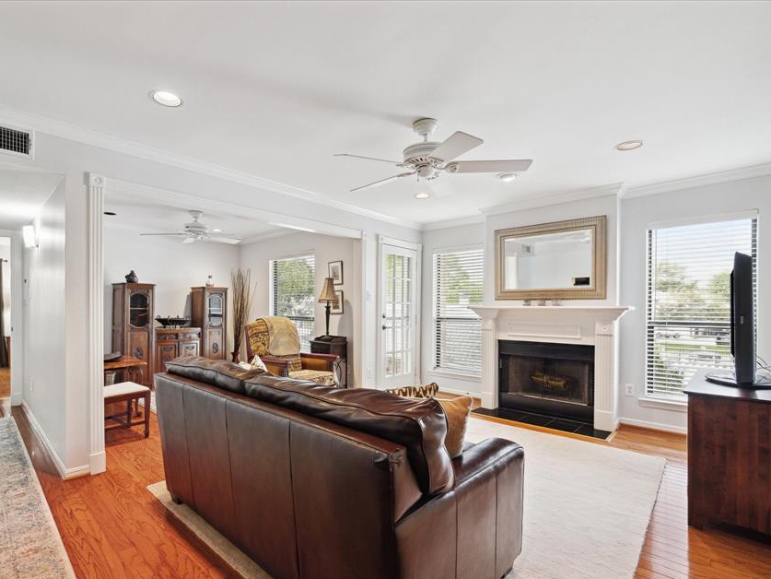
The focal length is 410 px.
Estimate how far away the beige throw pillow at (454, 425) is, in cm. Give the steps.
Edge pixels: (439, 398), (457, 457)
Real size: about 25.1 cm
Size in pixels = sqrt((457 - 439)^2 + (457 - 398)^2) = 62 px
Distance = focal length * real size / size in pixels = 410 * 25.1 / 62 = 166.0 cm
